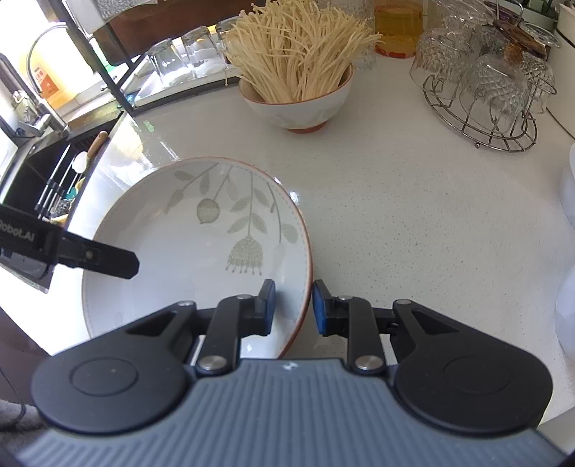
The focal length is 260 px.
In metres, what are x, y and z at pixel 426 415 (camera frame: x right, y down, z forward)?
(0.026, 0.038, 0.036)

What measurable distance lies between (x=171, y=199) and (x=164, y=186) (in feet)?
0.039

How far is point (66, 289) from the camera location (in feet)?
0.816

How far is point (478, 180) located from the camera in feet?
0.705

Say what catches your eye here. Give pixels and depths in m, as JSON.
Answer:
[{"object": "printed plate", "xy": [187, 252], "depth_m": 0.183}, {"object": "tray", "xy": [179, 87], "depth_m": 0.376}]

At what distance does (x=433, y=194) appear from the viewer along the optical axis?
219 millimetres

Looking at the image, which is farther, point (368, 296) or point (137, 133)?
point (137, 133)

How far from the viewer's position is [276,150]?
27.9 cm

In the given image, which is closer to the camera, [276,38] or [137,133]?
[276,38]

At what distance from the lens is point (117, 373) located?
44 millimetres

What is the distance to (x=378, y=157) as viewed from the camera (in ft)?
0.819

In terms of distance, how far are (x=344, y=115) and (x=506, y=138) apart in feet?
0.646

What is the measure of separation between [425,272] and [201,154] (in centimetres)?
27.0

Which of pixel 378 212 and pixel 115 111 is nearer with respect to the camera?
pixel 378 212

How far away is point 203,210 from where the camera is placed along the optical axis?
18.4 centimetres

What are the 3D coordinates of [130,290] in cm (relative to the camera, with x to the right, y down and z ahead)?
(-12.2, 5.3, 17.1)

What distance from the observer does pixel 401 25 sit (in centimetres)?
29.3

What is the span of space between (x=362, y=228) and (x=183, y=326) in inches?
6.87
